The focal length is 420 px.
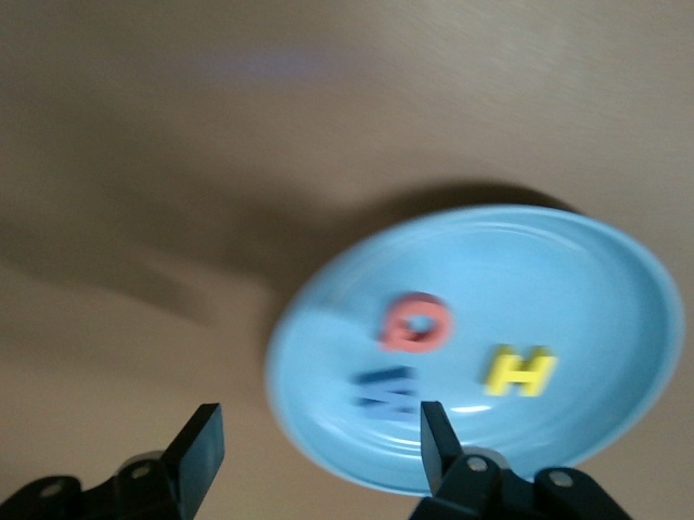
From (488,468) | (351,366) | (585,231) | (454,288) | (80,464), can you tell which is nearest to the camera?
(488,468)

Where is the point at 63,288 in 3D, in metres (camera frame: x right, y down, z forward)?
(-0.135, 0.013, 0.197)

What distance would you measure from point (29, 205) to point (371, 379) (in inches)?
7.01

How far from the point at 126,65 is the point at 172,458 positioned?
0.13 metres

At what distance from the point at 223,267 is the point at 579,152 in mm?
160

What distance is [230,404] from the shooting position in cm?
24.3

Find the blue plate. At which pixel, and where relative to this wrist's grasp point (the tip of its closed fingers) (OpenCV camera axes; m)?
(607, 271), offset (0.128, -0.055, 0.025)

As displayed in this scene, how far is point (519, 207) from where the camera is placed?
0.16 metres

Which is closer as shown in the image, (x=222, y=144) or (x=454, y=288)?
(x=222, y=144)

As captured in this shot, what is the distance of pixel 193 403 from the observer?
0.793ft

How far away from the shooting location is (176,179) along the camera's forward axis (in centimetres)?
17.1

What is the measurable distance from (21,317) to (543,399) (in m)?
0.28

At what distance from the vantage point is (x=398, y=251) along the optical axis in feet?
0.60

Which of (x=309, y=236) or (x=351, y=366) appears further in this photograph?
(x=351, y=366)

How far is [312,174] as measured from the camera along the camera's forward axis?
0.17 meters

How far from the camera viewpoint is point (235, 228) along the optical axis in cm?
18.3

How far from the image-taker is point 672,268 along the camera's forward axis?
0.659 ft

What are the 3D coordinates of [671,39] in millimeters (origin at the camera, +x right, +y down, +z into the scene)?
(114, -79, 148)
